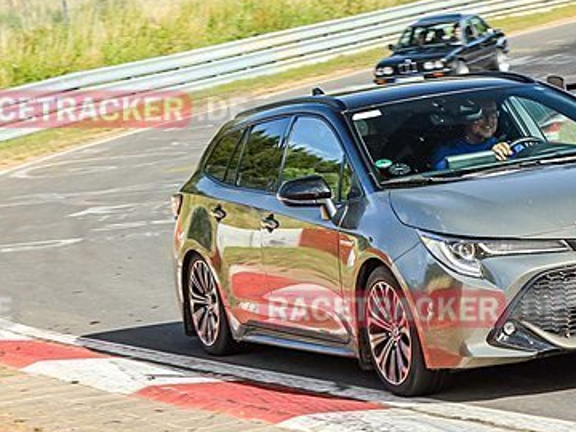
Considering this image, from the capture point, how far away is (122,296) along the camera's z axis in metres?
13.6

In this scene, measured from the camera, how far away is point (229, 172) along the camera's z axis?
10.6m

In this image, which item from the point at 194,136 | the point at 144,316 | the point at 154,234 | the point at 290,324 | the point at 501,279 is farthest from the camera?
the point at 194,136

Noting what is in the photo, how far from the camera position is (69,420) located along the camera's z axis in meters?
8.40

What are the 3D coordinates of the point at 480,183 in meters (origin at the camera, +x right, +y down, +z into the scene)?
(0.96, -0.16, 8.53)

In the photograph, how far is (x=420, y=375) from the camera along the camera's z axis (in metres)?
8.28

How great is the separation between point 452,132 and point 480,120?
0.62 feet

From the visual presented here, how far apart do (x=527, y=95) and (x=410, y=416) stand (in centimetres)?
243

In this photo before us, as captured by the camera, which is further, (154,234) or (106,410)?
(154,234)

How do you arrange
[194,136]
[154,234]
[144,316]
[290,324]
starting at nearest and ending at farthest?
[290,324]
[144,316]
[154,234]
[194,136]

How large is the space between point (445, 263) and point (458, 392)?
31.2 inches

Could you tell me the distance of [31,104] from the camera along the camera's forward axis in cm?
3363

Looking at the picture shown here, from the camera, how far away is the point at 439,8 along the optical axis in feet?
144

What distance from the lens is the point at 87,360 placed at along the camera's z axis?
34.3 feet

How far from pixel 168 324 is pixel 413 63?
20.9 metres

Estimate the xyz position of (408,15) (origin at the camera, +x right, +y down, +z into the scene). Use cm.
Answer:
(304, -507, 4326)

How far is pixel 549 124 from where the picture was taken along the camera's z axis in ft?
30.2

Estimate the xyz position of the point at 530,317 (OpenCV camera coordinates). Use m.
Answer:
(1.12, 0.47, 7.92)

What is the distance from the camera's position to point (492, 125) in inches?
362

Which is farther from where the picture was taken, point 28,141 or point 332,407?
point 28,141

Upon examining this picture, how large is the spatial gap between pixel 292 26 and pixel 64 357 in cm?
3401

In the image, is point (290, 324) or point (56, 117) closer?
point (290, 324)

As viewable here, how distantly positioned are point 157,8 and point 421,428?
3519 cm
